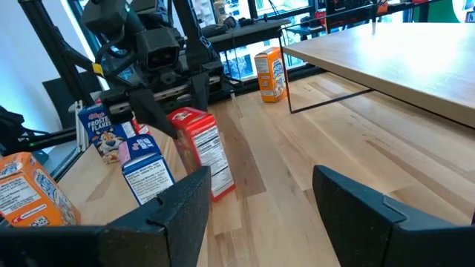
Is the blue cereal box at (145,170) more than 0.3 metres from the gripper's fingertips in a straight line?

No

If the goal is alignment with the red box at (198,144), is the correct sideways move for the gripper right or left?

Left

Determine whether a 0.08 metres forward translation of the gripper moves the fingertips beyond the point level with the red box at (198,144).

No

